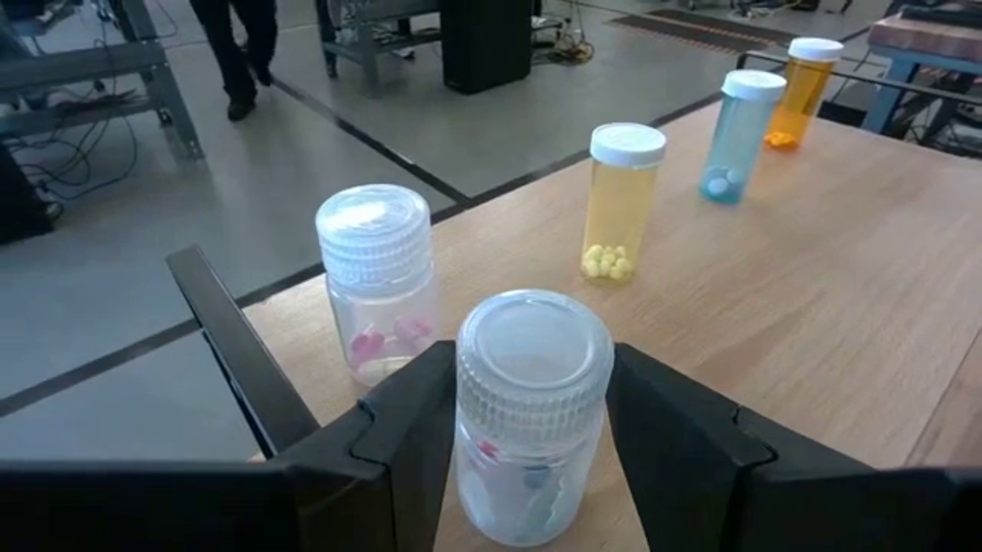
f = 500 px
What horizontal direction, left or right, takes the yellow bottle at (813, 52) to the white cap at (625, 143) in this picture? left
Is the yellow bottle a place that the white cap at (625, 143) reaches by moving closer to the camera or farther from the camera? farther
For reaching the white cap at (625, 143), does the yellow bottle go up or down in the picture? down
